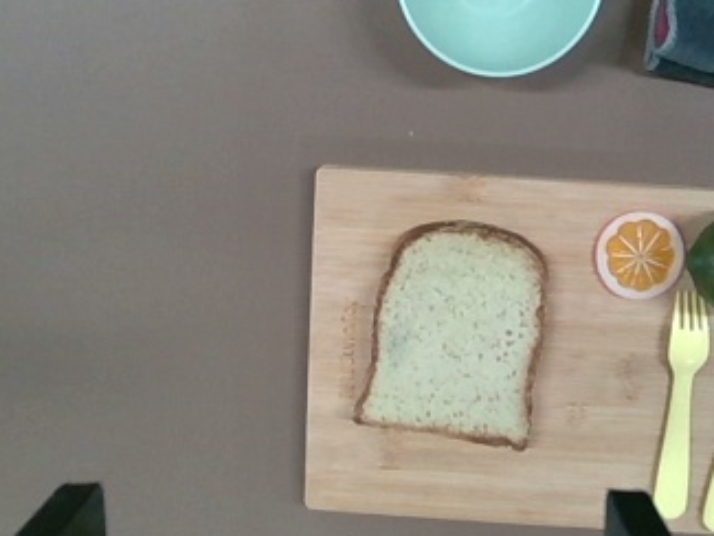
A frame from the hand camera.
Give me the depth of the spot at pixel [438, 308]. Report lengths in cm. Answer in a sentence.
The range from the camera to the spot at pixel [438, 308] is 55.9 centimetres.
How far does the camera sit from the spot at pixel [286, 343]? Report lengths in cm. Answer in a sentence.
The z-distance from the camera to the spot at pixel [286, 343] is 58.8 centimetres.
Give me the depth of the spot at pixel [128, 198]. Report lengths in cm. Answer in a sentence.
Along the camera's viewing axis, the spot at pixel [128, 198] is 57.5 centimetres out.
What distance separates the spot at pixel [526, 306] from the camera? Report lengths in cm. Answer in a sentence.
The z-distance from the camera to the spot at pixel [526, 306] is 55.3 centimetres.
how far apart the spot at pixel [106, 106] and the spot at pixel [128, 198]
Report lengths in cm. Answer in a sentence.
The actual distance between the spot at pixel [106, 106] and the spot at pixel [128, 198] is close to 6.2 centimetres.
Please report the distance between the lens and the spot at pixel [104, 387]. Report lengths in cm. Answer in a sentence.
The spot at pixel [104, 387] has a depth from the camera of 60.9 centimetres.
From the camera, how far is the spot at pixel [275, 328]? Report lengths in cm. Answer in a sentence.
The depth at the spot at pixel [275, 328] is 58.7 centimetres.
What distance is the spot at pixel [106, 106] from the camera at? Report lengths in cm. Answer in a sentence.
The spot at pixel [106, 106] lies at roughly 56.2 centimetres from the camera.
